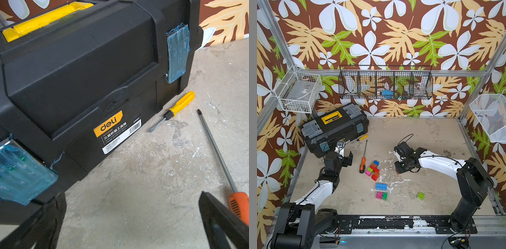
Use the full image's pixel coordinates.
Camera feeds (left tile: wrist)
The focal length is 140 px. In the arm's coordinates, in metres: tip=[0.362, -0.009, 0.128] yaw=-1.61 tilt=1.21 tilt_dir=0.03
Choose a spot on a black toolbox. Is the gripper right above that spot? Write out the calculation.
Black toolbox: pixel (76, 75)
Spot straight below the gripper: (149, 227)
Error right in the image ≈ -0.051 m
Error up in the image ≈ 0.099 m
Image right, in the arm's axes = (cos(yaw), sin(yaw)) = (cos(-1.61), sin(-1.61)) = (-0.039, -0.999)
Image up, in the arm's axes = (-sin(yaw), cos(yaw)) = (0.999, -0.039)
Move = error right × image right + error up × image up = -0.051 × (-0.039, -0.999) + 0.099 × (0.999, -0.039) = (0.101, 0.047) m
Target = tip + move = (0.362, -0.009) + (0.101, 0.047) = (0.463, 0.038) m
Length of the move = √(0.101² + 0.047²) = 0.111 m
Lined up (within 0.02 m)? 0.111 ≥ 0.02, so no
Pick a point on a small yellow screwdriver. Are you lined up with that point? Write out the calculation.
Small yellow screwdriver: pixel (180, 107)
Spot straight below the gripper: (149, 227)
Error right in the image ≈ 0.075 m
Error up in the image ≈ 0.179 m
Image right, in the arm's axes = (cos(yaw), sin(yaw)) = (cos(-1.61), sin(-1.61)) = (-0.039, -0.999)
Image up, in the arm's axes = (-sin(yaw), cos(yaw)) = (0.999, -0.039)
Move = error right × image right + error up × image up = 0.075 × (-0.039, -0.999) + 0.179 × (0.999, -0.039) = (0.176, -0.082) m
Target = tip + move = (0.362, -0.009) + (0.176, -0.082) = (0.538, -0.091) m
Length of the move = √(0.176² + (-0.082)²) = 0.194 m
Lined up (within 0.02 m)? 0.194 ≥ 0.02, so no
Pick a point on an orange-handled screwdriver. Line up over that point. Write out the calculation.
Orange-handled screwdriver: pixel (246, 213)
Spot straight below the gripper: (149, 227)
Error right in the image ≈ 0.111 m
Error up in the image ≈ 0.006 m
Image right, in the arm's axes = (cos(yaw), sin(yaw)) = (cos(-1.61), sin(-1.61)) = (-0.039, -0.999)
Image up, in the arm's axes = (-sin(yaw), cos(yaw)) = (0.999, -0.039)
Move = error right × image right + error up × image up = 0.111 × (-0.039, -0.999) + 0.006 × (0.999, -0.039) = (0.002, -0.111) m
Target = tip + move = (0.362, -0.009) + (0.002, -0.111) = (0.364, -0.120) m
Length of the move = √(0.002² + (-0.111)²) = 0.111 m
Lined up to begin with (within 0.02 m)? 0.111 ≥ 0.02, so no
